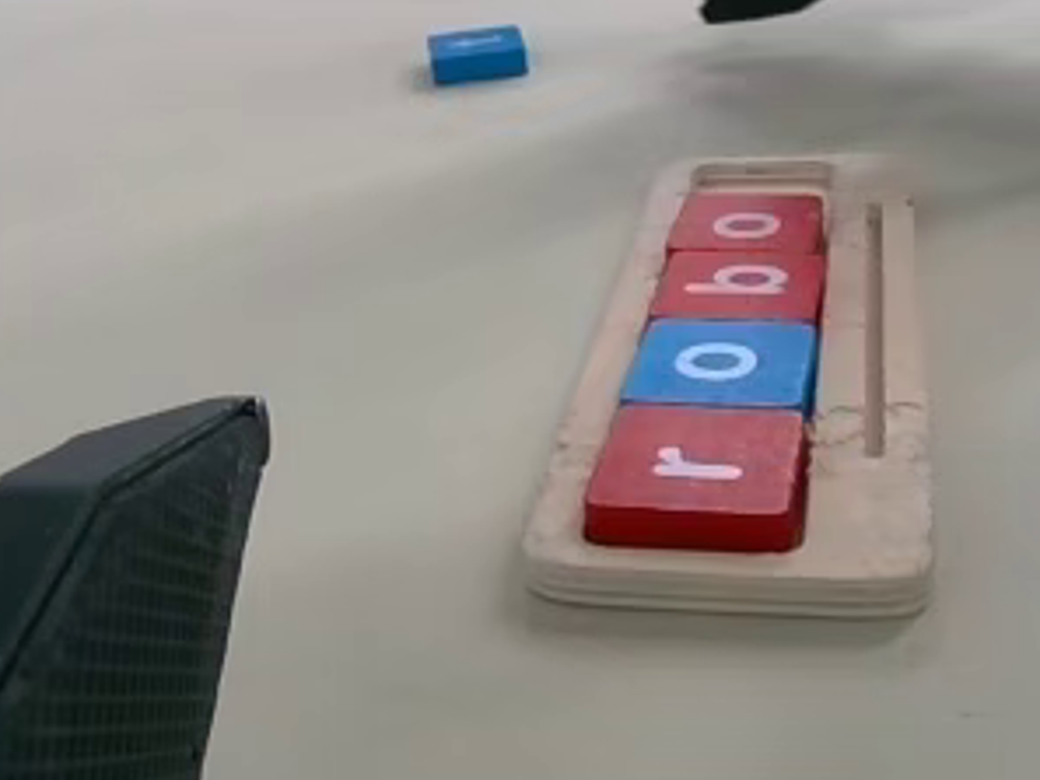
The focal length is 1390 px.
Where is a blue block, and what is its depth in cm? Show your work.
Pixel: (691, 362)
Edge pixels: (637, 360), (815, 368)
Span in pixels = √((815 − 637)² + (368 − 360)²) = 178 px
True span ≈ 3.1 cm
Distance = focal length × true span / span in pixels = 1390 × 3.1 / 178 = 24.2 cm
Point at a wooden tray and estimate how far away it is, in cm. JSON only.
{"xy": [863, 561], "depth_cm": 19.4}
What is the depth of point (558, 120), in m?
0.39
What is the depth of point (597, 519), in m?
0.20
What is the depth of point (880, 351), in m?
0.25
